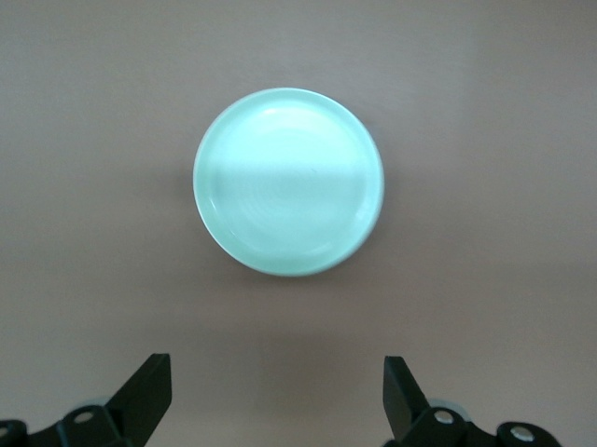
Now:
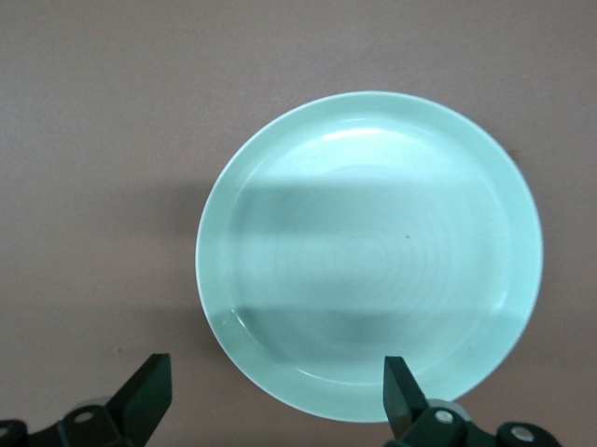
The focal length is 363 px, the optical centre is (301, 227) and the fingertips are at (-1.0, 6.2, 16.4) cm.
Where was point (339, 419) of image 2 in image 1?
[290, 273]
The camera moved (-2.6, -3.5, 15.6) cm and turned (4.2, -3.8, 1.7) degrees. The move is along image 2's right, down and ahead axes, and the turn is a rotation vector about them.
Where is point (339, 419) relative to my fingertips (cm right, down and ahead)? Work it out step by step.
In image 1: (290, 273)
Lens distortion: small
With the camera's turn undone = (290, 273) rotated by (-4.2, 3.8, -1.7) degrees = (316, 300)
Shift in y = 300 − 419 = -119 px
Pixels from centre = 300 − 227 = 73 px
Depth = (focal length × move down − pixels from centre × move ahead) ÷ shift = (363 × (-3.5) − 73 × 15.6) ÷ (-119) = (-1270.5 − 1138.8) ÷ (-119) = -2409.3 ÷ (-119) = 20.2 cm
Right of the camera ≈ 2.1 cm
Down from the camera ≈ 10.8 cm
Offset = (right, down, depth) − fingertips = (2.1, 10.8, 20.2) − (-1.0, 6.2, 16.4) = (3.1, 4.6, 3.8) cm
Between the fingers? no
